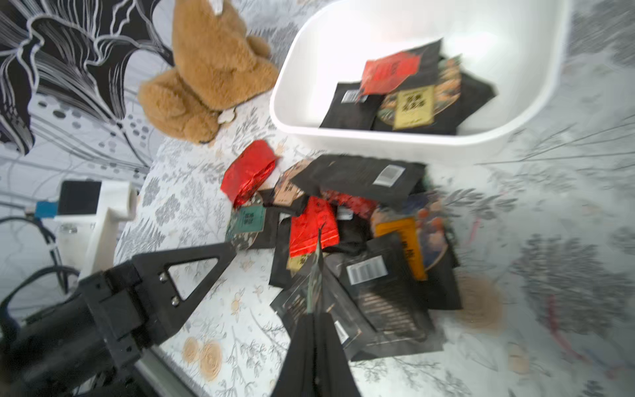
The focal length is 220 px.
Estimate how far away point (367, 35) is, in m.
0.275
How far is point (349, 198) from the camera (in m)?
0.199
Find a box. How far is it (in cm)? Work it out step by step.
Pixel: (343, 138)
Endpoints: (277, 82), (559, 82)
Apparent size = 559 − 277 = 282 px
Physical size ≈ 24.5 cm
Distance = focal length × physical size / apparent size = 220 × 24.5 / 282 = 19.1 cm
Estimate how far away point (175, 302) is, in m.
0.184
